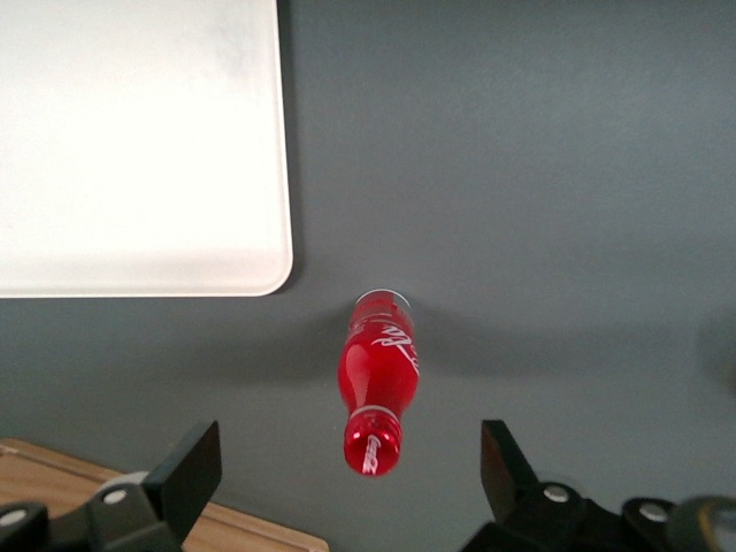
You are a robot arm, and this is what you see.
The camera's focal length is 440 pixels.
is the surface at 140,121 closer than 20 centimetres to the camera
No.
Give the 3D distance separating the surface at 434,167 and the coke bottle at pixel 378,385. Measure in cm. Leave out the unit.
18.9
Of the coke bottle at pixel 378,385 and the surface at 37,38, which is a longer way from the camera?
surface at 37,38
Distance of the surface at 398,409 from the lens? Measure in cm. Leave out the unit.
23.8
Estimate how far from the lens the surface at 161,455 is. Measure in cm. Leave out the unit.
42.9
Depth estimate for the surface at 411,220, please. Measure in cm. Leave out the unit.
36.6
